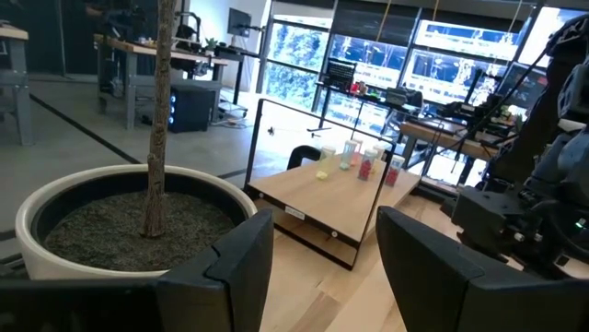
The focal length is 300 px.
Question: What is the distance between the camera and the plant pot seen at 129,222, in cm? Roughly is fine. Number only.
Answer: 19

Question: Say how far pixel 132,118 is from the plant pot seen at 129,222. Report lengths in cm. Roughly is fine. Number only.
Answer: 330

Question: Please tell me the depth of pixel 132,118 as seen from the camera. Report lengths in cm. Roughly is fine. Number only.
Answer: 304

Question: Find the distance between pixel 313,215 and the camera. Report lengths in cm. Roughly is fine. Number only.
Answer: 42

